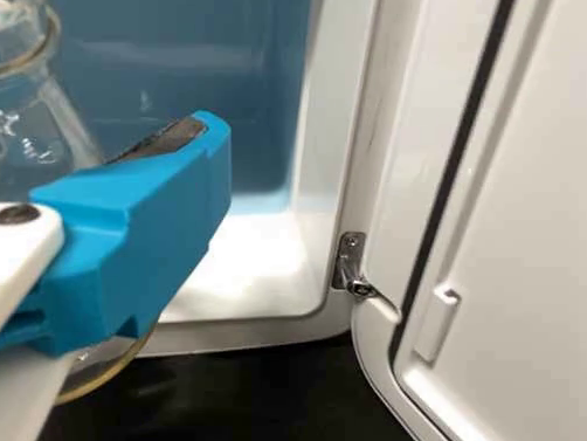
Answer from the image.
ok so pixel <313, 284> and pixel <407, 183>, which one is further away from the camera in this shot
Answer:
pixel <313, 284>
depth from camera for pixel <151, 420>
Report lengths in centimetres. Number only.
Answer:
23.5
What's the as-the-crow-flies distance from pixel <399, 144> to pixel <332, 104>? Report lengths in centimetres. Number only.
Answer:
4.5
Less than 40 centimetres between the lens and pixel <332, 104>? (Y/N)
Answer:
Y
Tell me the distance from the viewpoint to pixel <506, 204>. Report lengths in centimetres. Number only.
Answer:
16.4
If I'm looking through this camera, how far away is pixel <381, 45>? Report lengths in centimetres. Number only.
Answer:
18.1
